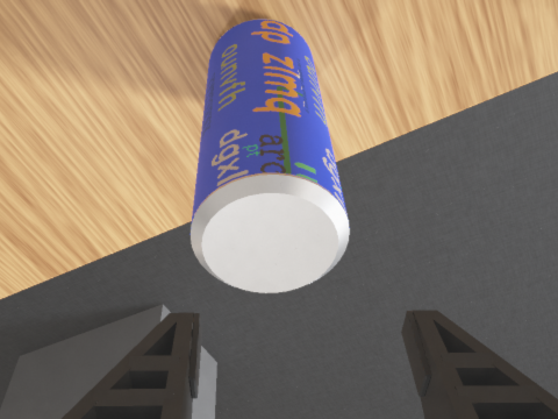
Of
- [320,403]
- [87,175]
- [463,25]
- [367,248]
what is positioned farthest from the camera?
[320,403]

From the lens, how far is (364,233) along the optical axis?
1.289m

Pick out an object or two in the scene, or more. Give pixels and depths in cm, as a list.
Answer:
- can (266,165): 17.4 cm

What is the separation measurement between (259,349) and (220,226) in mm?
1425

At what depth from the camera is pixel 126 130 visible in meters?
0.308

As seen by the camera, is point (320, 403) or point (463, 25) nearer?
point (463, 25)

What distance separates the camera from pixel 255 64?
0.230 m

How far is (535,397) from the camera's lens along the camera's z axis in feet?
0.291

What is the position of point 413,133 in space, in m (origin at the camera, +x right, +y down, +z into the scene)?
(0.263, -0.150, 1.124)

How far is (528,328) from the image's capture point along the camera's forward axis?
1536 millimetres

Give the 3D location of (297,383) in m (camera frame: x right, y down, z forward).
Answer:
(0.052, 0.513, 1.661)

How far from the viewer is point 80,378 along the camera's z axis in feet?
4.409

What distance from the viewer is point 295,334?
151.4cm

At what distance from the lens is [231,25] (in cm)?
27.3

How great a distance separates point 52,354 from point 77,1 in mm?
1390

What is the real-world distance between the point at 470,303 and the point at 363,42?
1.297 m

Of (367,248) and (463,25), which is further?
(367,248)

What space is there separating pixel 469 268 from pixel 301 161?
128.7 centimetres
